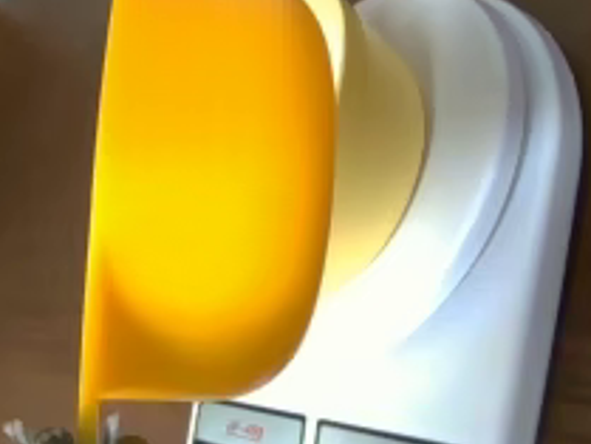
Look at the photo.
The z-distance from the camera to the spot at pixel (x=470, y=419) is 0.27 metres.
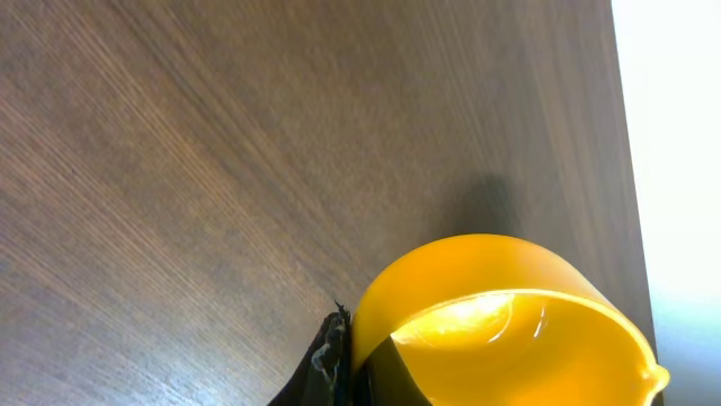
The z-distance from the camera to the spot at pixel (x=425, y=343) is 0.11 metres.
